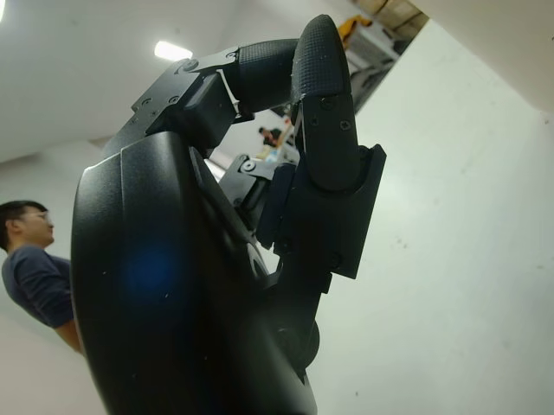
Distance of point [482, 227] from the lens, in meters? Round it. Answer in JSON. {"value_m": 0.17}
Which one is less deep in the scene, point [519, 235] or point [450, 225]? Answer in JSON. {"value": "point [519, 235]"}
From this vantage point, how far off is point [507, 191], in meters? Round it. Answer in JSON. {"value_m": 0.16}
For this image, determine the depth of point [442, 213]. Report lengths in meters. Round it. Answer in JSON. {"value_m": 0.20}
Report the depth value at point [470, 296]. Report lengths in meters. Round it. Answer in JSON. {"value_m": 0.15}
